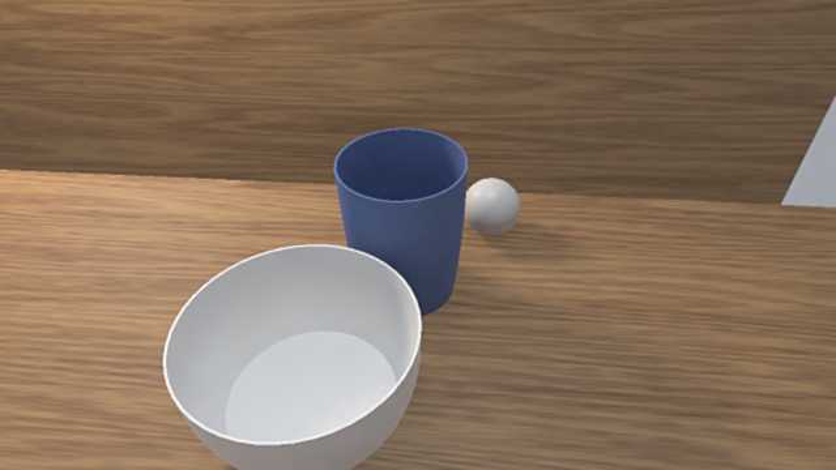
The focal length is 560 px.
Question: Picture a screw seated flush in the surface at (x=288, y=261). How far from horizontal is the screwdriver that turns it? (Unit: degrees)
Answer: 2°

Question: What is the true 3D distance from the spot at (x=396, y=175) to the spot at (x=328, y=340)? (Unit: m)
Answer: 0.155 meters

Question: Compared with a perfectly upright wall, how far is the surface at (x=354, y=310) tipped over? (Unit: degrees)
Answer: 20°

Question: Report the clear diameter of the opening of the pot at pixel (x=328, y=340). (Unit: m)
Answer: 0.164 meters

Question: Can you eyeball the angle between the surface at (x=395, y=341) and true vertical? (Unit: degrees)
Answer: 21°

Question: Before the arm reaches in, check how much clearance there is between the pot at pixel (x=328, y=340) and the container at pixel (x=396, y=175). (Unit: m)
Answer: 0.007 meters

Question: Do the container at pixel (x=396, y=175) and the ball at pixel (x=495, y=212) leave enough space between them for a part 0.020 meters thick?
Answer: yes

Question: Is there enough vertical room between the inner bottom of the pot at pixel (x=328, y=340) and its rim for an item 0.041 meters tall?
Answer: yes

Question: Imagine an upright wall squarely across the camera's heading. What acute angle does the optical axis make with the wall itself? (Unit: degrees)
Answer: 50°

